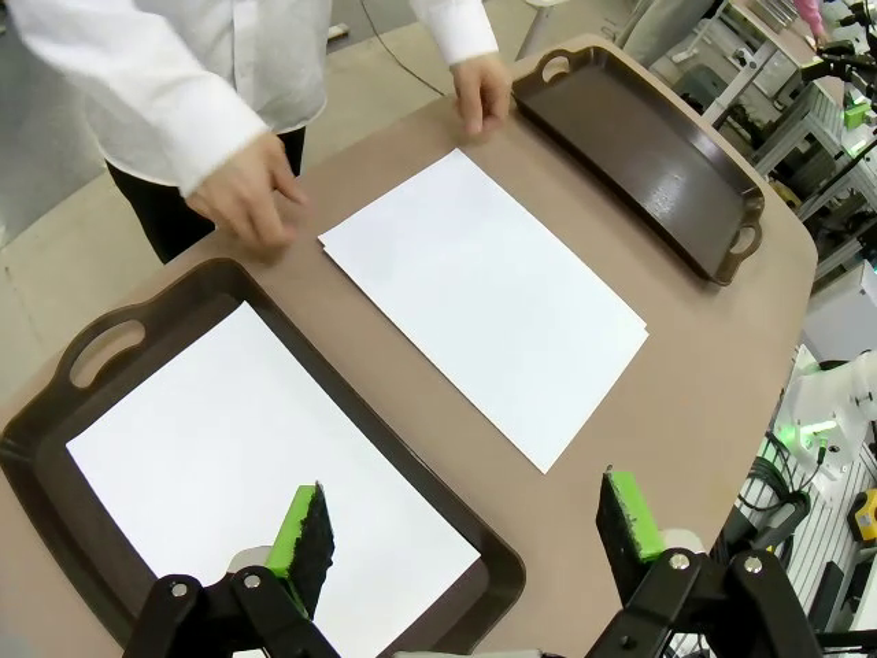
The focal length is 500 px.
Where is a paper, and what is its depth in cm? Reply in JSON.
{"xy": [467, 273], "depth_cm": 49.6}
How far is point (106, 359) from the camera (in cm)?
36.5
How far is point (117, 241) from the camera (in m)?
1.310
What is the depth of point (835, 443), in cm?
66.5
